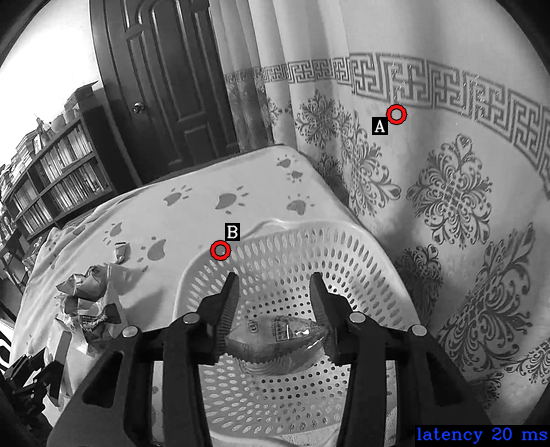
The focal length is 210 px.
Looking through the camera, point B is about 18 cm away.
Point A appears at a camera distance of 15 cm.
